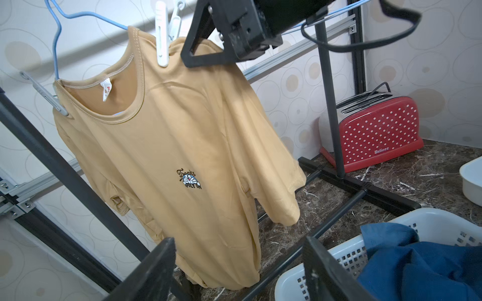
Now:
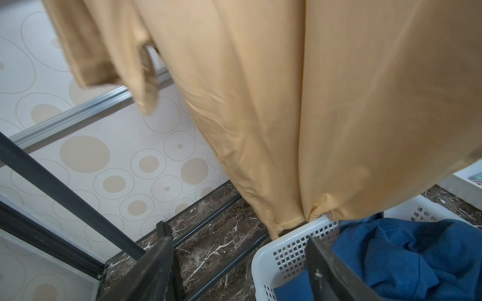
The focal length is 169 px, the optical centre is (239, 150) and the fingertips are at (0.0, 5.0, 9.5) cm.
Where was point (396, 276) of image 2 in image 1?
out of view
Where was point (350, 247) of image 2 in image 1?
[382, 273]
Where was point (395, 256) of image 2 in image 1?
[438, 287]
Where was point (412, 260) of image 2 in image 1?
[459, 292]
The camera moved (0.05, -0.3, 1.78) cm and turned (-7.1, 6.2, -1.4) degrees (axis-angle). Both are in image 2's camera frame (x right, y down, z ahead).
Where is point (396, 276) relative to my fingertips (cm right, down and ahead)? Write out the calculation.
Same point in image 1: out of view, so can't triangulate
Depth ≈ 21.2 cm
Right of the camera ≈ 19.9 cm
Down from the camera ≈ 14.9 cm
Offset = (right, down, depth) − fingertips = (19.9, 14.9, 21.2) − (0.0, 5.0, 9.5) = (19.9, 9.9, 11.7) cm
Would closing now pinch that exact spot? no
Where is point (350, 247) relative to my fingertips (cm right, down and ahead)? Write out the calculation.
Same point in image 1: (382, 273)
Lens distortion: small
With the camera's turn undone = (382, 273) rotated by (7.1, -6.2, 1.4) degrees = (342, 239)
Disparity in x = 342 − 350 = -8 px, too small to triangulate
Depth ≈ 27.0 cm
Right of the camera ≈ 17.8 cm
Down from the camera ≈ 14.6 cm
Offset = (right, down, depth) − fingertips = (17.8, 14.6, 27.0) − (0.0, 5.0, 9.5) = (17.8, 9.6, 17.5) cm
Would closing now pinch that exact spot? no
